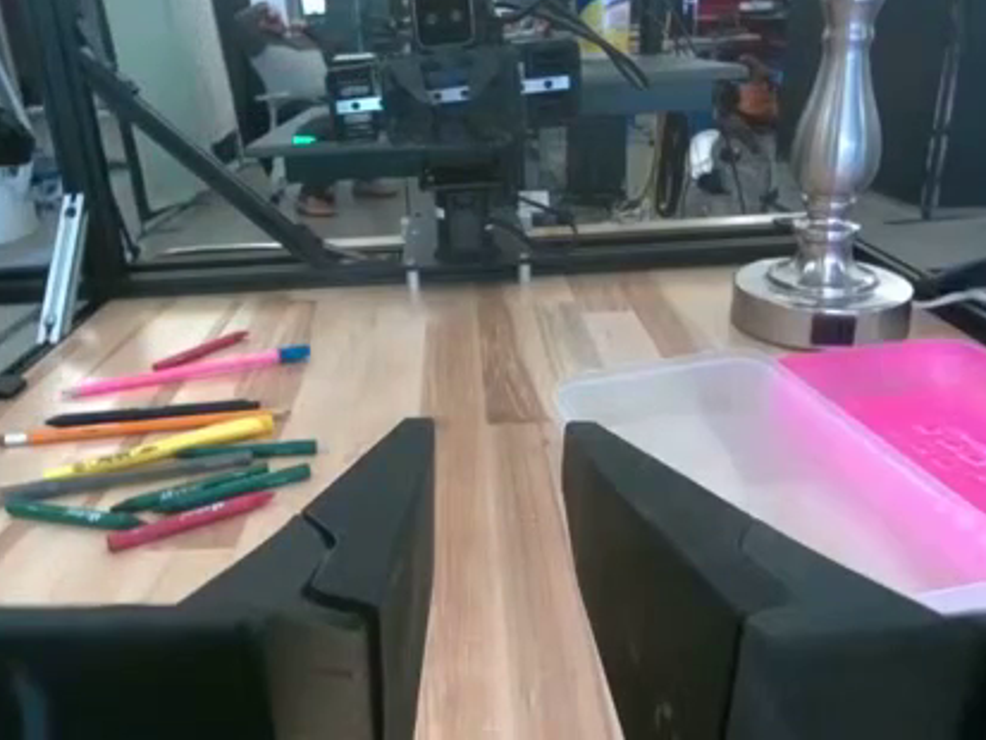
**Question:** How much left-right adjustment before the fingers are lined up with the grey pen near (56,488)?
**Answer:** Left 22.7 centimetres

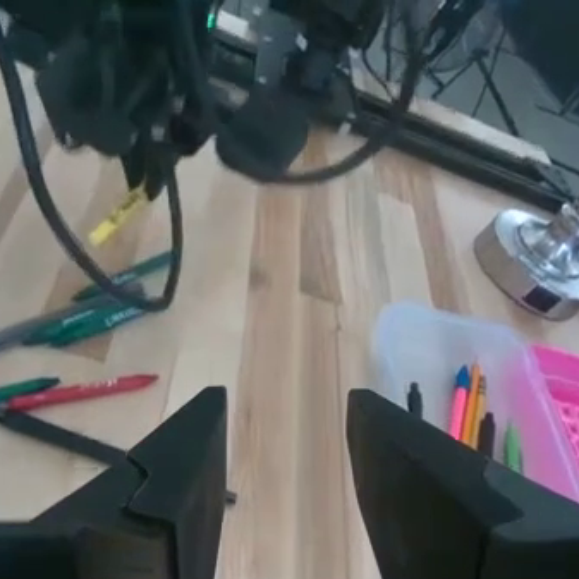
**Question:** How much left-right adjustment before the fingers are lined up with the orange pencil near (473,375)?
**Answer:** Right 17.6 centimetres

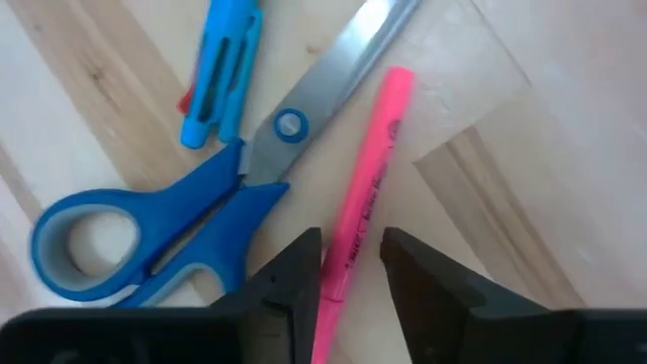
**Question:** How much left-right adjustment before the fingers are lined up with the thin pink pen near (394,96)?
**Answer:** Right 1.1 centimetres

